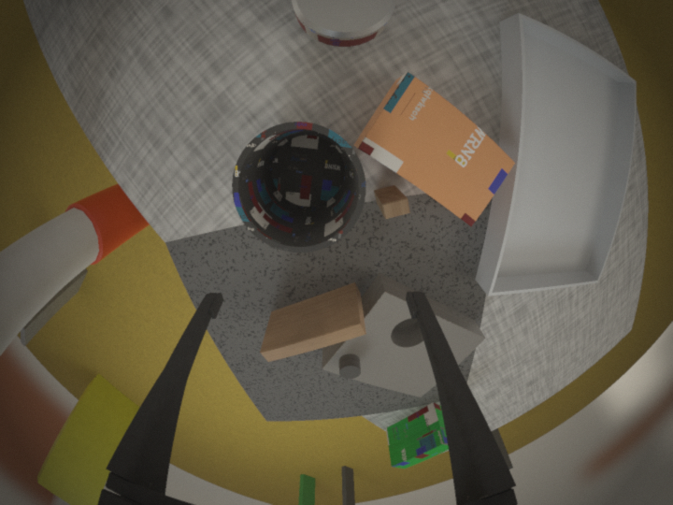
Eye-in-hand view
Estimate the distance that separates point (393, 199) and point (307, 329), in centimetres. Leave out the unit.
15

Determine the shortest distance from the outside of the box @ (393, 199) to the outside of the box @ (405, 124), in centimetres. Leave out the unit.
1

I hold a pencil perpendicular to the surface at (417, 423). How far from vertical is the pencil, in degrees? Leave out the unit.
90

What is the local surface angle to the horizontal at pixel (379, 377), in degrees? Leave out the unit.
0

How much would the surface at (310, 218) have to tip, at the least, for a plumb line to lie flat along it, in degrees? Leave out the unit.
7

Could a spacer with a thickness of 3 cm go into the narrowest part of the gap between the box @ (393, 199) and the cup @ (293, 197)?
No

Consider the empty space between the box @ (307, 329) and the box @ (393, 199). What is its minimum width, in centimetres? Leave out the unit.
9

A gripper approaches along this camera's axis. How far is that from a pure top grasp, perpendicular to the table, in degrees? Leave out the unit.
26

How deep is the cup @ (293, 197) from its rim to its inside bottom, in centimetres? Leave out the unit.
8

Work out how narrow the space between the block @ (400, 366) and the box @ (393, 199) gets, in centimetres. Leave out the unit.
8

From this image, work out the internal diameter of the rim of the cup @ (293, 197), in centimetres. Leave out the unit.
8

